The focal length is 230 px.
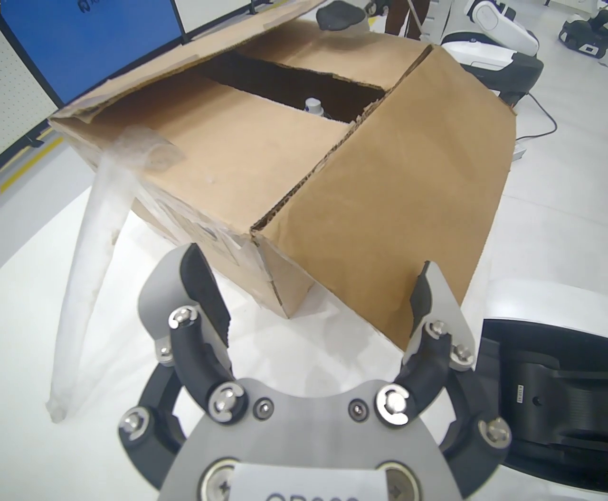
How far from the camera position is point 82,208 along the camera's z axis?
0.336 metres

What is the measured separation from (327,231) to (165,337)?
8.7cm

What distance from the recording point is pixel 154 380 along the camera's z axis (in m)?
0.076

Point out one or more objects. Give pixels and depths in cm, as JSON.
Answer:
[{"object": "loose tape strip", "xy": [90, 275], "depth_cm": 15.4}, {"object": "white cap", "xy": [313, 103], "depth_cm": 23.9}]

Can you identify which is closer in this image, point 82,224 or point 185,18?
point 82,224

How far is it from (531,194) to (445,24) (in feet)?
6.284

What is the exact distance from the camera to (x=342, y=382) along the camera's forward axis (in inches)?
8.24

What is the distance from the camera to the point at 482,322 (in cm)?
23.6

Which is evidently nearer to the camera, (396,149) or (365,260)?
(365,260)

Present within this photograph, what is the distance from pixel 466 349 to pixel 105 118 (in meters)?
0.268

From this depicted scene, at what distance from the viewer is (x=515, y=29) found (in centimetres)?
120.2

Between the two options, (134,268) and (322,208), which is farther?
(134,268)

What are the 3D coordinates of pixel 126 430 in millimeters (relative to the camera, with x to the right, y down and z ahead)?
(-55, 54, 63)

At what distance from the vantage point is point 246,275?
7.08 inches

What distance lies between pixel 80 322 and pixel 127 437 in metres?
0.163

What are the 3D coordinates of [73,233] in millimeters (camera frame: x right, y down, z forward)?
(-344, -25, 311)

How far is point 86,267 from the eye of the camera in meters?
0.152

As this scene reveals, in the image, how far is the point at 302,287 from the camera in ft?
0.742
